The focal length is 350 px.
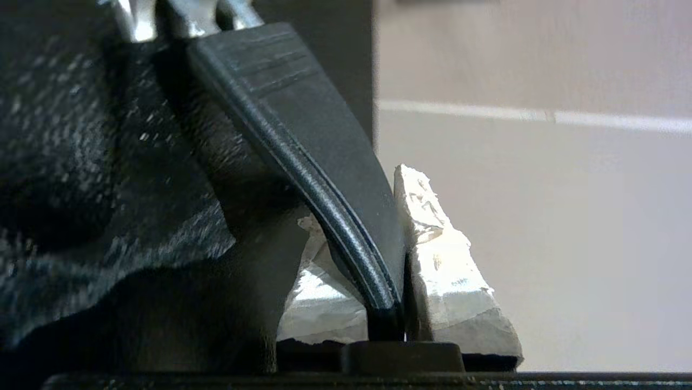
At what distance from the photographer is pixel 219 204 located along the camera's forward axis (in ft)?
0.37
